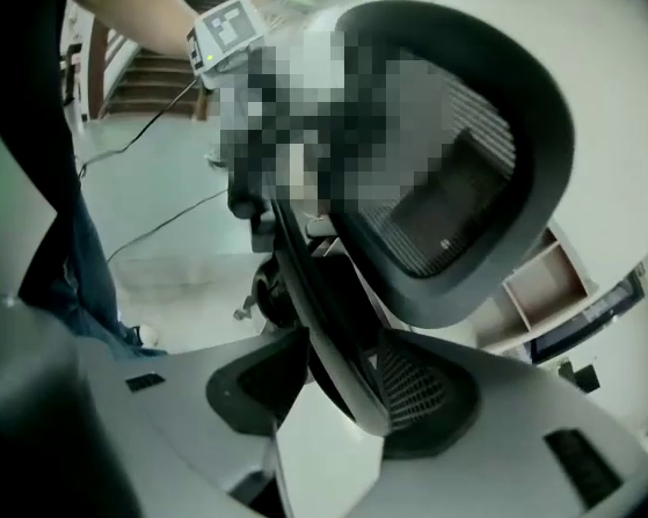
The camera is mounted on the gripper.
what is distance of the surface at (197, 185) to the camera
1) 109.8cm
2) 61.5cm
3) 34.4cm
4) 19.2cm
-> 1
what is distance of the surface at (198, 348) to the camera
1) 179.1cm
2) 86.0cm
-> 2
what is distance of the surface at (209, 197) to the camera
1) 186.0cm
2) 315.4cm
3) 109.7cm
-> 3
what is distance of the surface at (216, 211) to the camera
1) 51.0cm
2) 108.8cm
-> 2
